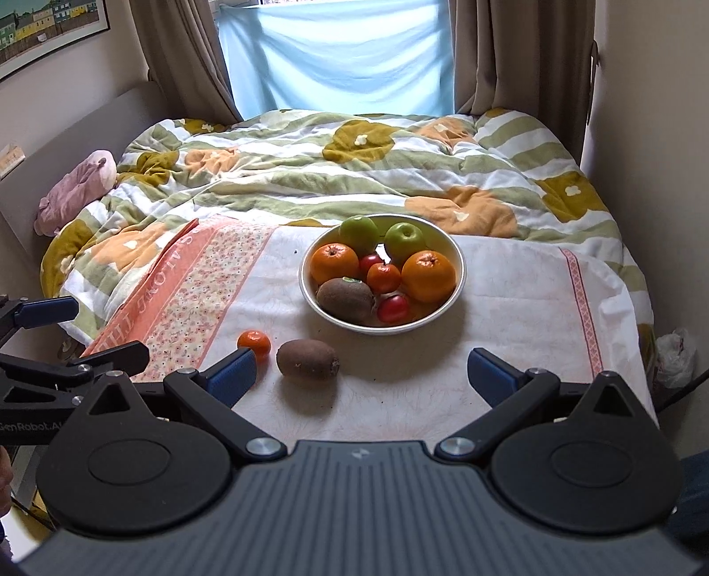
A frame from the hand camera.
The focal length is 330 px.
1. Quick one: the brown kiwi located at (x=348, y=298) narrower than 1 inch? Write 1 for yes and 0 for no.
0
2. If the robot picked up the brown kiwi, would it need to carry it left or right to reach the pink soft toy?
left
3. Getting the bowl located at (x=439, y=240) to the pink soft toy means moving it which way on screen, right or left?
left
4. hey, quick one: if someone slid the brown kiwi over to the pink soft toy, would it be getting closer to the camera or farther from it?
farther
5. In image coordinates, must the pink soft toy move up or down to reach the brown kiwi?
down
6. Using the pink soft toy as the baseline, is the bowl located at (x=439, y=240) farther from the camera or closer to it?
closer
